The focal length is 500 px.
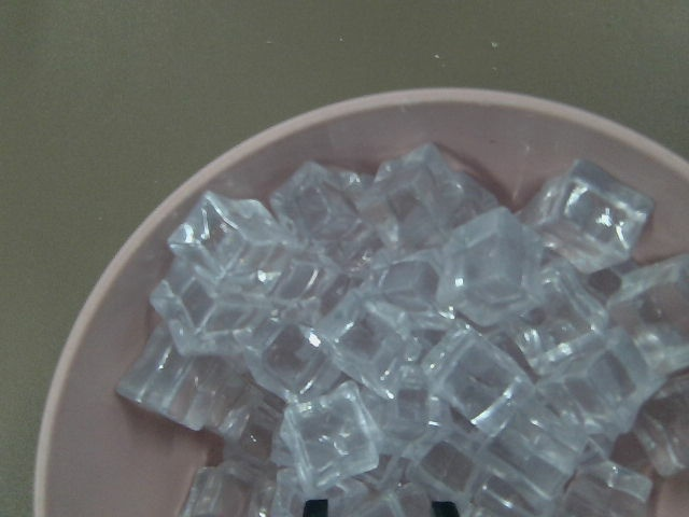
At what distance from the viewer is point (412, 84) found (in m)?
0.222

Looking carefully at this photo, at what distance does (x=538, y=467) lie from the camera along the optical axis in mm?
150

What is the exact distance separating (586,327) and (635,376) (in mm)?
19

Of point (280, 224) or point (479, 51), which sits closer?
point (280, 224)

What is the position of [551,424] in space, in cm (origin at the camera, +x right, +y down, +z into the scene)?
(6.1, 4.8, 14.8)

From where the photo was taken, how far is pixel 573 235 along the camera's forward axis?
139 millimetres

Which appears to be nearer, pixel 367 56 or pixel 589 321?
pixel 589 321

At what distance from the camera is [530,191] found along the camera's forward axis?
0.150 metres

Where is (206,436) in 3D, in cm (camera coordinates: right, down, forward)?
(-5.0, 6.4, 18.2)

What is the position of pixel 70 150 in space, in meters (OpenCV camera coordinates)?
(-0.126, -0.051, 0.230)

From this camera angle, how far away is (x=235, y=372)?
0.159 metres

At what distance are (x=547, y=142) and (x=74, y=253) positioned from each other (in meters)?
0.203

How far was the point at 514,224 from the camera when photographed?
13.9cm

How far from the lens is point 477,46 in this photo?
0.219 m

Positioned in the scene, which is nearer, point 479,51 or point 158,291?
point 158,291

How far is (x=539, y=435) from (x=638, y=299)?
4.9 cm

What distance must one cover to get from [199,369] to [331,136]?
0.080 m

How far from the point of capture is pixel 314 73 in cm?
22.4

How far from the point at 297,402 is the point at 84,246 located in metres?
0.133

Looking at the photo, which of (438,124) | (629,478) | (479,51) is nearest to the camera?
(438,124)

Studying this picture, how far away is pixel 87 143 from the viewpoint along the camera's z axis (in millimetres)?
230

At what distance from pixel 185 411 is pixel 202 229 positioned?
2.31 inches

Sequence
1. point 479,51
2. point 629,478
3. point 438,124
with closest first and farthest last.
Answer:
point 438,124
point 629,478
point 479,51
